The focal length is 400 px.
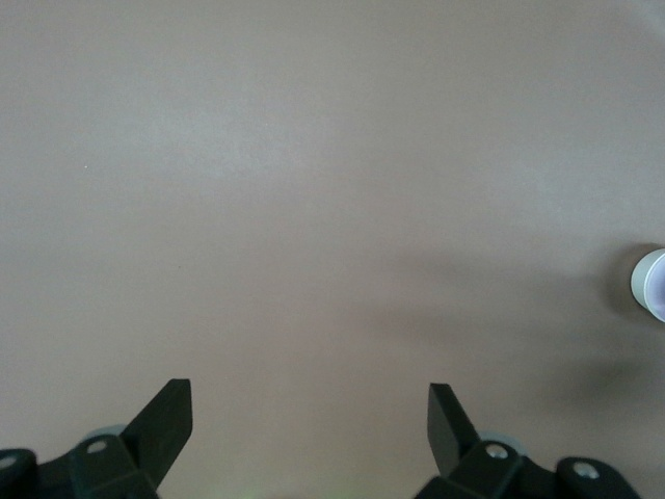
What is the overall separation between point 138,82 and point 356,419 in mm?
628

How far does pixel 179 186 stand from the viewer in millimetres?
618

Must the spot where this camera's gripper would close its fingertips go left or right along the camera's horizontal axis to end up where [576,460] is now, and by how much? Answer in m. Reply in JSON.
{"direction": "right", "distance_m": 0.071}

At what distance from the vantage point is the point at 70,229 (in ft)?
2.069

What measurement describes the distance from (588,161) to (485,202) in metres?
0.163

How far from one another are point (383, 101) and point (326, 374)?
435 mm

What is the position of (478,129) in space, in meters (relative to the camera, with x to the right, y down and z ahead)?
(0.212, -0.185, 0.597)

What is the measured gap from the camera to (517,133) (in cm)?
59.6

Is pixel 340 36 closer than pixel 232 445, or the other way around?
pixel 340 36

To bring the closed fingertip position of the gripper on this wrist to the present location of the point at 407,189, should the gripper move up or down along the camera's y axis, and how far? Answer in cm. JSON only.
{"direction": "up", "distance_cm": 16.0}

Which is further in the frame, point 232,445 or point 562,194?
point 232,445

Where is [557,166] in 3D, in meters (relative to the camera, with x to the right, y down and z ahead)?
(0.334, -0.131, 0.602)

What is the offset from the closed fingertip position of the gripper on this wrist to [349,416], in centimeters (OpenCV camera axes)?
(3.3, 20.6, 50.0)

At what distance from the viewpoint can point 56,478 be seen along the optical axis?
0.100 meters

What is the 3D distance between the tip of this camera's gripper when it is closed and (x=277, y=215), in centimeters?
47.9

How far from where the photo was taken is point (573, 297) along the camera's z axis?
62.9 centimetres

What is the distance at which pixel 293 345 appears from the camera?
2.130 feet

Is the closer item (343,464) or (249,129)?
(249,129)

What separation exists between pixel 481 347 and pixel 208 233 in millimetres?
469

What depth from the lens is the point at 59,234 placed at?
0.632m

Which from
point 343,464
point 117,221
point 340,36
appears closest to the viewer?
point 340,36

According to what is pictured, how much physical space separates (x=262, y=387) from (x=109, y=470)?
1.944 feet

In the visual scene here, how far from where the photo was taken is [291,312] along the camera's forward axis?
642 millimetres

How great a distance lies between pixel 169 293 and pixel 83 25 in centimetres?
41.7

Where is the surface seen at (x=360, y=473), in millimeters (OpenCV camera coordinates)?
(41, 372, 678)

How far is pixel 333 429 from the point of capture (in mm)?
668

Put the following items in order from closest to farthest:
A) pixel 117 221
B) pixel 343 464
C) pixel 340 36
pixel 340 36, pixel 117 221, pixel 343 464
